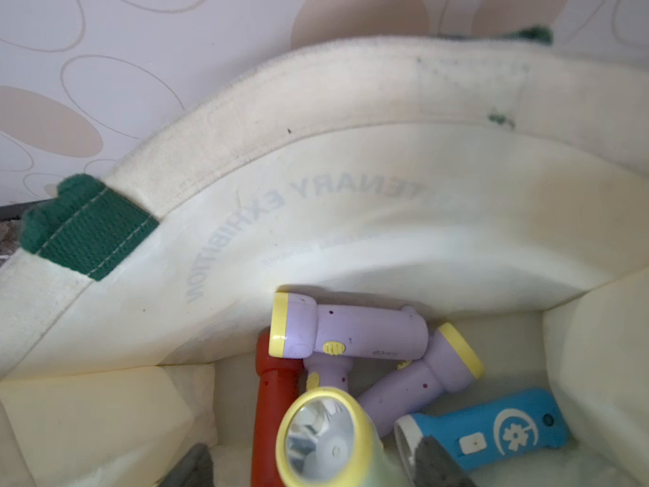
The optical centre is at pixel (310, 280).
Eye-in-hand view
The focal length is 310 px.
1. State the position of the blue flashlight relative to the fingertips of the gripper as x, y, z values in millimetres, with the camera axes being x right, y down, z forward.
(130, 50, 126)
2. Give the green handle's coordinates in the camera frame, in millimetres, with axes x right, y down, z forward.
(-91, -19, 125)
